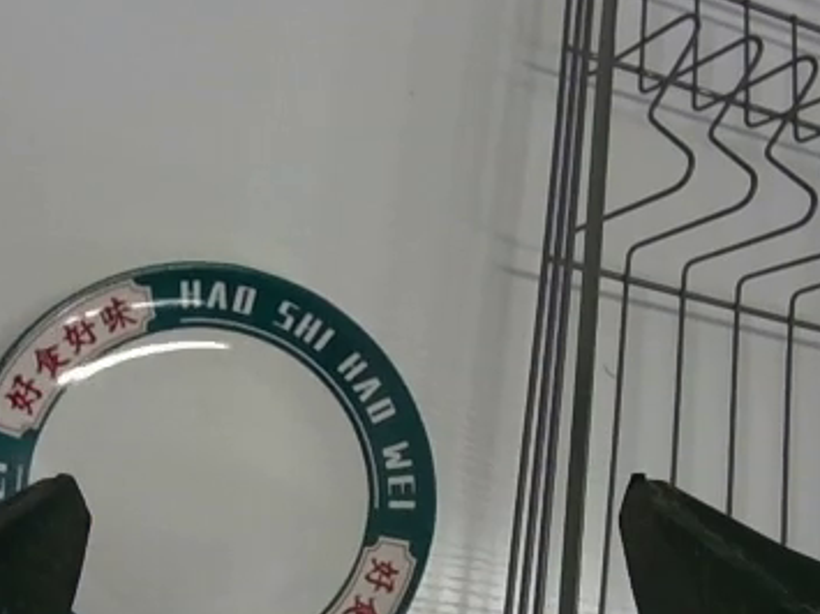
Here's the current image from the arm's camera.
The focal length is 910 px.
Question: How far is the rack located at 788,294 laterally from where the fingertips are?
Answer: 21.3 centimetres right

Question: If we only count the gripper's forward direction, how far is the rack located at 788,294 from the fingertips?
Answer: 25.1 centimetres

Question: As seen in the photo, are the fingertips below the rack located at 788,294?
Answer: yes

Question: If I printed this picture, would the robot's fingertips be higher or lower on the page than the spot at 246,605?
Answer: higher

